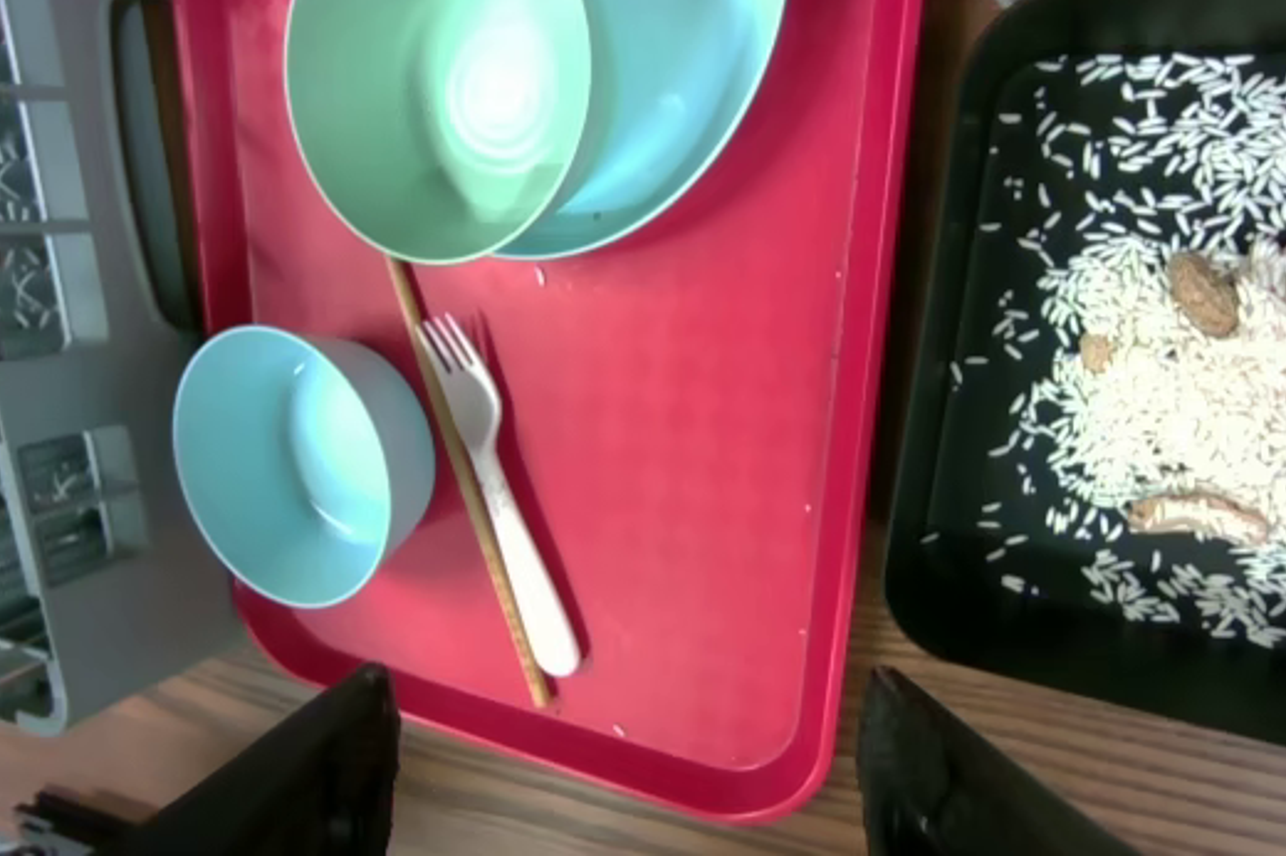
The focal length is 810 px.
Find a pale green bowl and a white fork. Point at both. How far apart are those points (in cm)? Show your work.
Pale green bowl: pixel (438, 50), depth ≈ 30.4 cm
White fork: pixel (461, 364), depth ≈ 32.8 cm
Difference across the image ≈ 11.8 cm
Depth difference = 32.8 − 30.4 = 2.4 cm
Total distance = √(difference across the image² + depth difference²) = √(11.8² + 2.4²) = 12.0 cm
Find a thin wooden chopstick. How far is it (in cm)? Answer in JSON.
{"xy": [476, 513], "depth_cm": 34.0}
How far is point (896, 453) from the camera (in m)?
0.272
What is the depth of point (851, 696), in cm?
30.0
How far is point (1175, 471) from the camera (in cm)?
23.6
